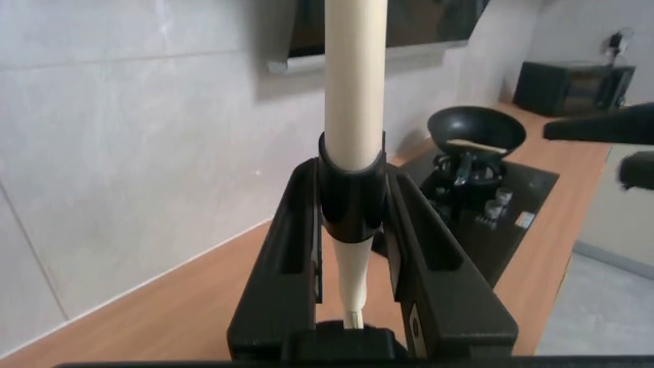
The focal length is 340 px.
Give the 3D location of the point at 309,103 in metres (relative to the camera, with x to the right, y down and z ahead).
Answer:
(-0.049, -0.224, 0.881)

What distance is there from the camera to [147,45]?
1.778 ft

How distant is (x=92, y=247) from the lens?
576mm

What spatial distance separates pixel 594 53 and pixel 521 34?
1.192ft

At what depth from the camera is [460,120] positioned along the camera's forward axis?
3.779 feet

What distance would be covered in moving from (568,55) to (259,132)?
1785 mm

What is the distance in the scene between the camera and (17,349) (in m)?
0.51

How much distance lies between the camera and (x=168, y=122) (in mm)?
609

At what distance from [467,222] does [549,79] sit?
1143mm

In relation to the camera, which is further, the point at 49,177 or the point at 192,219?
the point at 192,219

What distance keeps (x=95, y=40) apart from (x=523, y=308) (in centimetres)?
81.2

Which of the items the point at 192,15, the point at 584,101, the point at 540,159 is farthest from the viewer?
the point at 584,101

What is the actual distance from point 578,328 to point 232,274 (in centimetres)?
141.6

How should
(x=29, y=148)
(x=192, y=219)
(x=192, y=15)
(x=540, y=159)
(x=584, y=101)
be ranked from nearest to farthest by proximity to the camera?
(x=29, y=148)
(x=192, y=15)
(x=192, y=219)
(x=540, y=159)
(x=584, y=101)

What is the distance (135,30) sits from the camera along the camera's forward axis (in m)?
0.52

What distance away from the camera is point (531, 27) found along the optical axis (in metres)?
1.76

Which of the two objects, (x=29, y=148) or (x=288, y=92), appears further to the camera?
(x=288, y=92)

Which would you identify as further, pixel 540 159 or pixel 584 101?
pixel 584 101

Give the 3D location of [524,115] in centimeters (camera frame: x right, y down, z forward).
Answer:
(94.3, -35.1, 158.0)

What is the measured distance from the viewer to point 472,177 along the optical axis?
37.54 inches

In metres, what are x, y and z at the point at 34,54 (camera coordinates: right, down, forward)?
(-0.397, -0.181, 0.442)

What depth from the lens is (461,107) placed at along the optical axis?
3.776 ft

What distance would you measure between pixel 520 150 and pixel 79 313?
134.5 cm
